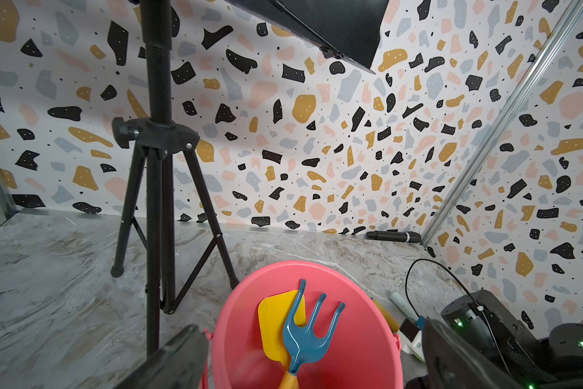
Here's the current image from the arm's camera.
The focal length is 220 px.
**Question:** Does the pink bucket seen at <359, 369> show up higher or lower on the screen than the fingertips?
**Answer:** lower

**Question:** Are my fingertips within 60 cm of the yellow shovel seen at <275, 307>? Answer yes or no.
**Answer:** yes

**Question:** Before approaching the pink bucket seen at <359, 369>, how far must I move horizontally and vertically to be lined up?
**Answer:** 6.1 cm to the right and 23.4 cm down

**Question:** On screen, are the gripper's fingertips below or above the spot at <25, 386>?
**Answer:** above

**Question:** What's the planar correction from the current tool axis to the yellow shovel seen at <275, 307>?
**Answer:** 5.7 cm to the left and 18.0 cm down

